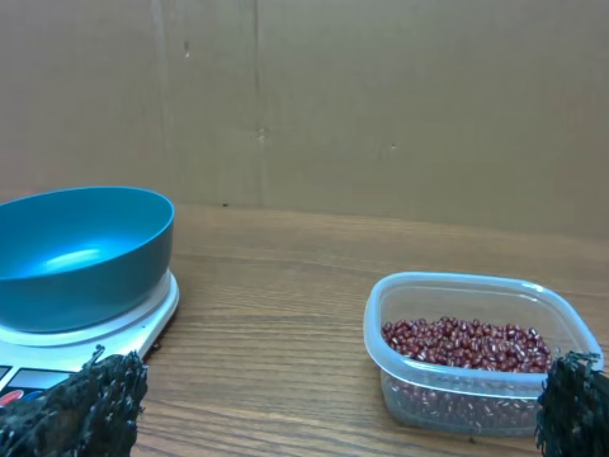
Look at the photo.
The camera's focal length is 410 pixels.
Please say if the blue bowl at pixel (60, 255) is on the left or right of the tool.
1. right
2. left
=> 2
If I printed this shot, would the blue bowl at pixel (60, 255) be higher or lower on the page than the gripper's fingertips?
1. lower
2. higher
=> 2
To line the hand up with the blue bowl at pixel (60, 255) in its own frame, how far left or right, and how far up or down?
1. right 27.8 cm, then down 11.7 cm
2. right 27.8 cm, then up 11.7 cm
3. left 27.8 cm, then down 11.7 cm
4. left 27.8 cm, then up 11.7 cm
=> 3
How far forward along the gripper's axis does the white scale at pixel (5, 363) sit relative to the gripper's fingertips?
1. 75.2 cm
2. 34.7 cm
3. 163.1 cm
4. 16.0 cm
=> 4
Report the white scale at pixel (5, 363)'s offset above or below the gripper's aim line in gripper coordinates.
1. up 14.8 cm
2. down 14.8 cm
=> 2
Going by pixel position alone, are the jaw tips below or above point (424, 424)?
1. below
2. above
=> 2
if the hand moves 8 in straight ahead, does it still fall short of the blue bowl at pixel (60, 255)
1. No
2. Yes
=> 2
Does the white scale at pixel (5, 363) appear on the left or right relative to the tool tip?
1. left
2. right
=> 1
